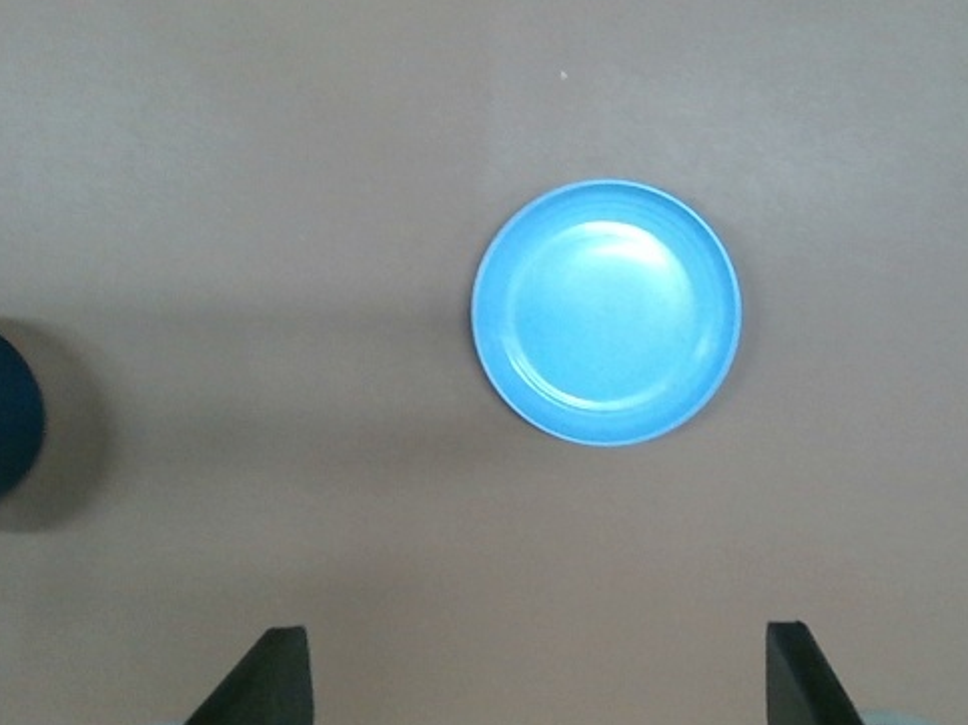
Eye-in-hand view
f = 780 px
How much does the wrist need to advance for the fingertips to be even with the plate at (606, 313)?
1) 165.8 cm 2) 84.8 cm 3) 22.1 cm 4) 43.3 cm
4
Is the plate at (606, 313) to the gripper's left or to its right?
1) left 2) right
2
How far above or below the gripper's pointing line is the plate at (606, 313) in the wrist camera image?
1) 4.2 cm down 2) 4.2 cm up
2
